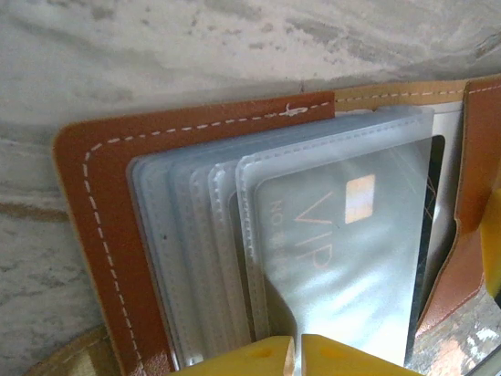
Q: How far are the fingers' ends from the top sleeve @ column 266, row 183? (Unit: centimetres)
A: 4.7 cm
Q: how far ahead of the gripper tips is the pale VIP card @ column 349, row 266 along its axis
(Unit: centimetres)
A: 1.1 cm
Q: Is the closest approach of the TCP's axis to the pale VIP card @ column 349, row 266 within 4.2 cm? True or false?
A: True
